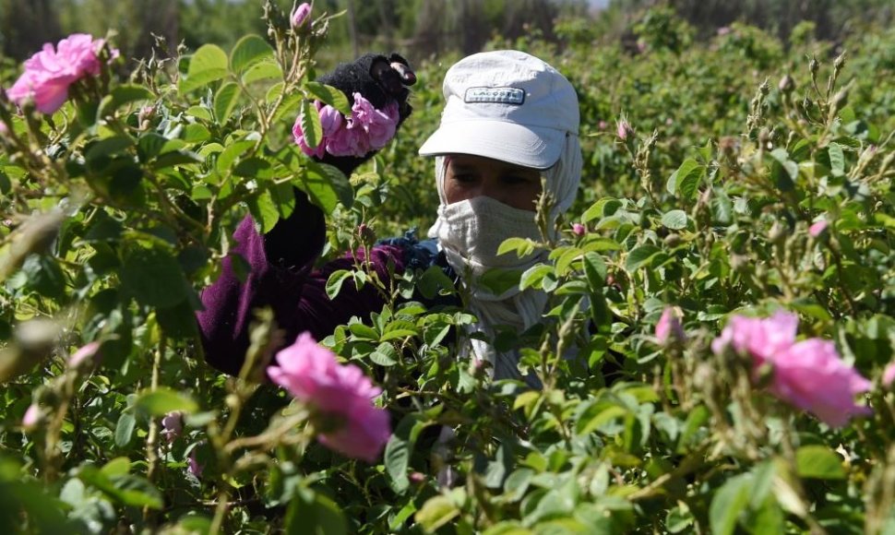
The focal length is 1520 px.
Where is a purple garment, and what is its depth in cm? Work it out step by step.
Pixel: (285, 287)
Edge pixels: (200, 326), (396, 246)
Apparent span = √((396 - 200)² + (326 - 246)²) = 212 px
Physical span ≈ 27.2 cm
Depth = focal length × physical span / apparent span = 1520 × 27.2 / 212 = 195.0 cm
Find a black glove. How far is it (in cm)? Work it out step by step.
Pixel: (374, 89)
Edge pixels: (337, 166), (392, 53)
Apparent span = √((392 - 337)² + (166 - 53)²) = 126 px
Physical span ≈ 17.0 cm
Depth = focal length × physical span / apparent span = 1520 × 17.0 / 126 = 205.1 cm
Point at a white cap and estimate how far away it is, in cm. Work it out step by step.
Pixel: (505, 111)
Edge pixels: (442, 112), (577, 109)
Apparent span = √((577 - 442)² + (112 - 109)²) = 135 px
Physical span ≈ 18.7 cm
Depth = focal length × physical span / apparent span = 1520 × 18.7 / 135 = 210.5 cm
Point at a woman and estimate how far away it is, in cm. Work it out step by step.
Pixel: (470, 222)
Edge pixels: (207, 355), (578, 106)
Apparent span = √((578 - 207)² + (355 - 106)²) = 447 px
Physical span ≈ 60.5 cm
Depth = focal length × physical span / apparent span = 1520 × 60.5 / 447 = 205.7 cm
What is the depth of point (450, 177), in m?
2.097
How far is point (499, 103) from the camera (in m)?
2.093
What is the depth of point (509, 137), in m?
2.040
